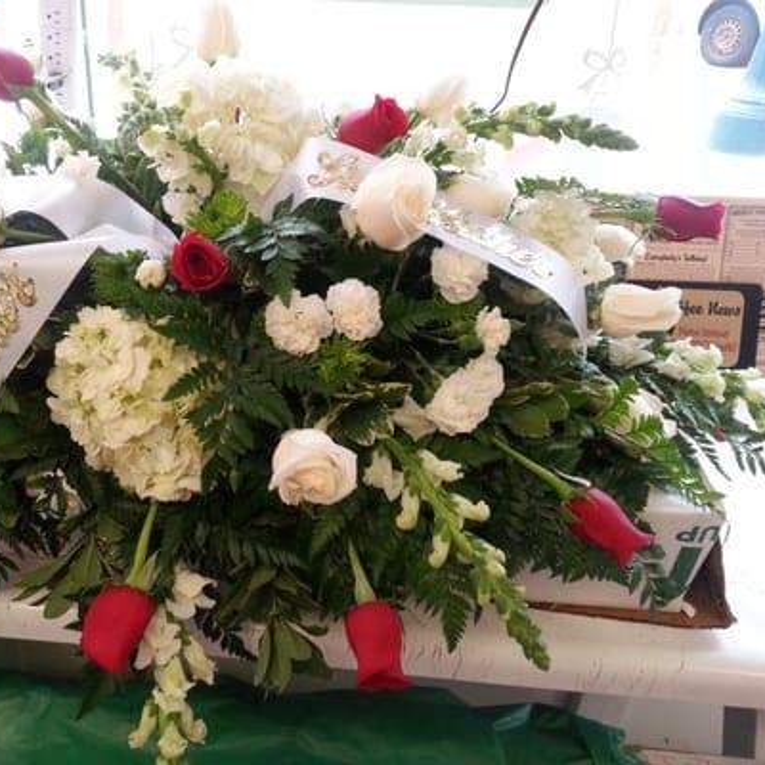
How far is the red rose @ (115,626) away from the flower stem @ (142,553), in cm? 6.2 cm
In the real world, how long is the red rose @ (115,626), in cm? 5.7 cm
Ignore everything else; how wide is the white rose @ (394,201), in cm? 6.2 cm
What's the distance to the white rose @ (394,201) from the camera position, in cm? 96.5 cm
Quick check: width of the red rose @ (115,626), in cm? 4.0 cm
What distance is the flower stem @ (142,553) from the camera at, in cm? 102.2 cm
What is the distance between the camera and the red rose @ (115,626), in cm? 98.2 cm
